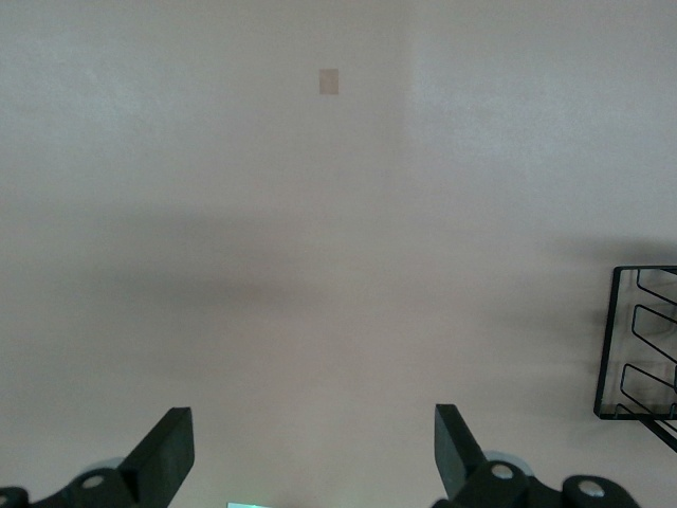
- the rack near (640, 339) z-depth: 56.7 cm
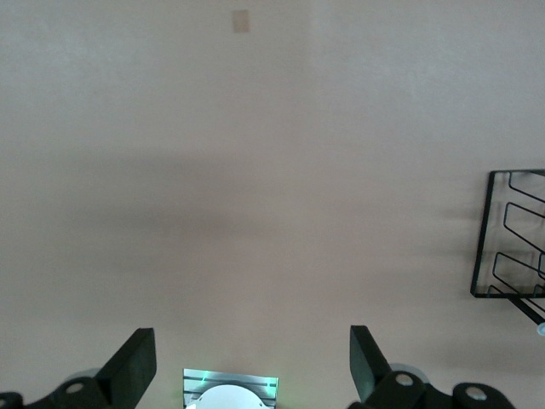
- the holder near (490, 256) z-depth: 56.1 cm
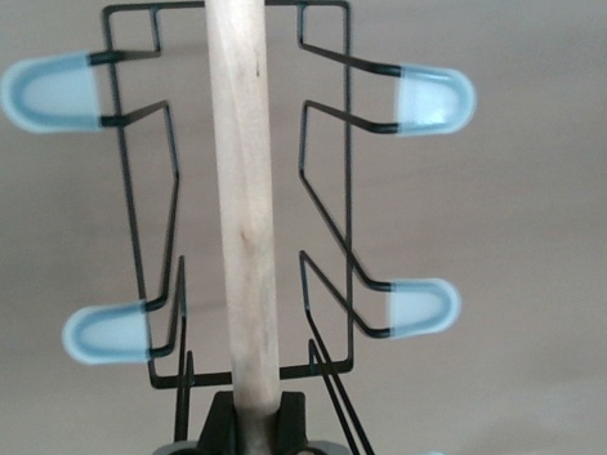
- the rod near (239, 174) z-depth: 12.0 cm
